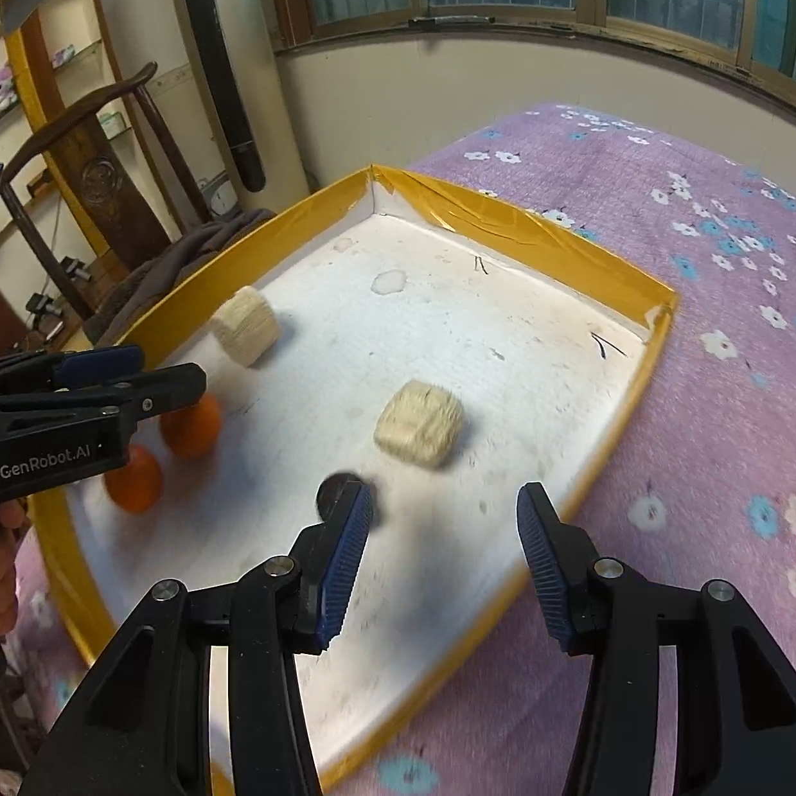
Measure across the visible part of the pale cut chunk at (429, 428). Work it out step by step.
True size ≈ 3.1 cm
Edges: (386, 406), (455, 441)
Apparent size = √((455 - 386)² + (441 - 406)²) = 77 px
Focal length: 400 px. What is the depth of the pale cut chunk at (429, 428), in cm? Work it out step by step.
Depth = focal length · true size / apparent size = 400 · 3.1 / 77 = 16.1 cm
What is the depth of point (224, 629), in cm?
6.2
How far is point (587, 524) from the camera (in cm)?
15.4
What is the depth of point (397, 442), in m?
0.153
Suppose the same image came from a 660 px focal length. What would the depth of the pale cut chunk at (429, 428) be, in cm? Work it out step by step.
Depth = focal length · true size / apparent size = 660 · 3.1 / 77 = 26.6 cm
